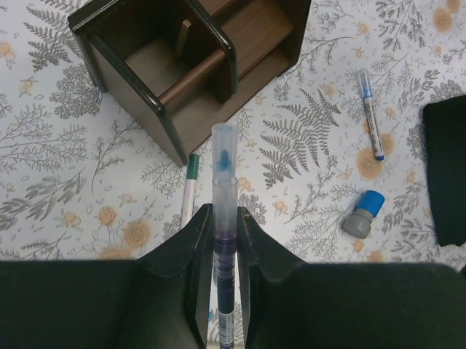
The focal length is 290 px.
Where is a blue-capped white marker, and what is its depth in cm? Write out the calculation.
Pixel: (362, 75)
Edges: (362, 69), (379, 160)
Span in the image = √((379 − 362)² + (160 − 69)²) = 93 px
Real span ≈ 13.5 cm
Depth = focal length × real span / span in the image = 290 × 13.5 / 93 = 42.1 cm
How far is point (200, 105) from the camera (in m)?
0.307
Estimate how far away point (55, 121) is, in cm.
31.2
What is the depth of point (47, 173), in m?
0.308
